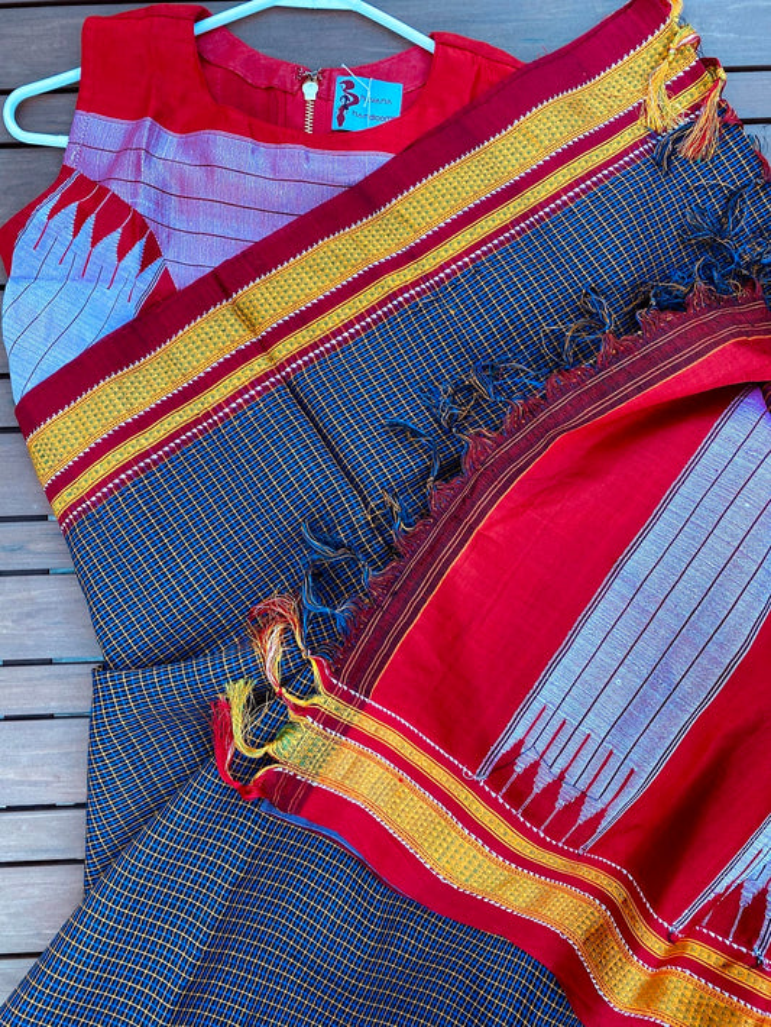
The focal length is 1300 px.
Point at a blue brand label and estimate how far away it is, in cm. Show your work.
Position in the image: (365, 103)
Endpoints: (333, 109), (401, 96)
Span in the image = sqrt((401 - 333)^2 + (109 - 96)^2) = 69 px
True span ≈ 5.5 cm
Depth = focal length * true span / span in the image = 1300 * 5.5 / 69 = 103.6 cm
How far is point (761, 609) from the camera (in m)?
0.89
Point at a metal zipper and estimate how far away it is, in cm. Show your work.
Position in the image: (310, 96)
Endpoints: (308, 132), (310, 71)
Span in the image = sqrt((310 - 308)^2 + (132 - 71)^2) = 61 px
True span ≈ 4.8 cm
Depth = focal length * true span / span in the image = 1300 * 4.8 / 61 = 102.3 cm
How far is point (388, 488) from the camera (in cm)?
95.7
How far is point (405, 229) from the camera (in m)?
0.98
